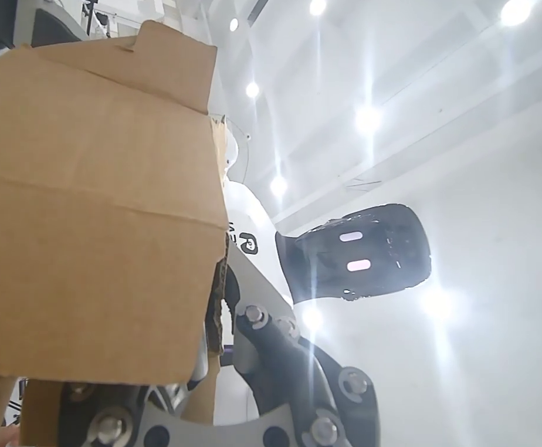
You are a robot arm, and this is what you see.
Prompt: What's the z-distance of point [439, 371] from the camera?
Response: ~3.96 m

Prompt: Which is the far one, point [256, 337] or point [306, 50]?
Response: point [306, 50]

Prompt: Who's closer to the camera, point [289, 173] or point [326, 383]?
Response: point [326, 383]

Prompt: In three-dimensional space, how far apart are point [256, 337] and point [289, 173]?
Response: ~5.18 m

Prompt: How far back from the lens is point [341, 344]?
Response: ~4.68 m

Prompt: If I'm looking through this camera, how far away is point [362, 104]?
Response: ~4.63 m

